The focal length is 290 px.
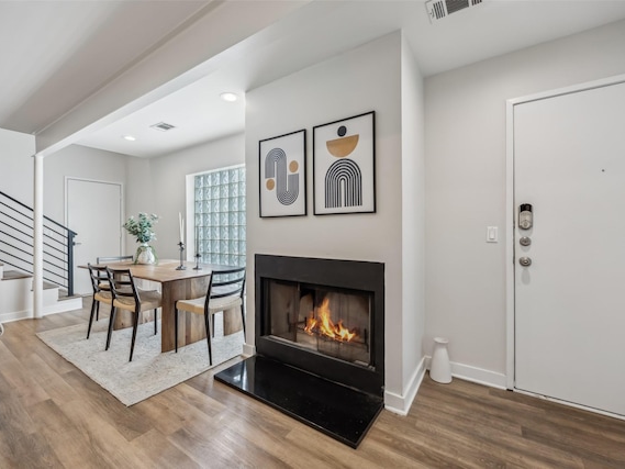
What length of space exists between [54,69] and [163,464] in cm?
305

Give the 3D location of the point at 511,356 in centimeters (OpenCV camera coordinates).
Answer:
(142, 87, 212)

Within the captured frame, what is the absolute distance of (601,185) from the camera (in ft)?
6.09

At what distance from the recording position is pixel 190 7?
5.67ft

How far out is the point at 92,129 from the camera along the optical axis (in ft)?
9.87

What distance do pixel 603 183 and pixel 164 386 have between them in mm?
3224

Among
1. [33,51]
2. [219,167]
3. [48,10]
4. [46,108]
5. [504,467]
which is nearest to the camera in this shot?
[504,467]

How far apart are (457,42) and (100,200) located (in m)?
5.96

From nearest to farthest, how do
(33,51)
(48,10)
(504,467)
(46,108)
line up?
(504,467) → (48,10) → (33,51) → (46,108)

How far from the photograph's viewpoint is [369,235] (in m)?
1.97

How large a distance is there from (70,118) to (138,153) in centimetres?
179

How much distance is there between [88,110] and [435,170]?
3406 mm

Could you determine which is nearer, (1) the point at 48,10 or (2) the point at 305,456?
(2) the point at 305,456

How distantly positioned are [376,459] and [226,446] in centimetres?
77

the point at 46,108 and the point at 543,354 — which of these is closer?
the point at 543,354

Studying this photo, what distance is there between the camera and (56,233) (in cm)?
465

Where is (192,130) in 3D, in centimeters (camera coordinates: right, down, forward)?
(-157, -137, 382)

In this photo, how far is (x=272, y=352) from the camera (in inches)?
96.0

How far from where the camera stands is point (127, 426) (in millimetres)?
1671

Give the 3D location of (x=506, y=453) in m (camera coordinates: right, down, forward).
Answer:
(0.99, 1.12, 1.51)

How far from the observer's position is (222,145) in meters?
4.21

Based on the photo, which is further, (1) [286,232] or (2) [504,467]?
(1) [286,232]

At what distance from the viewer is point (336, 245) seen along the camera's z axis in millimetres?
2110
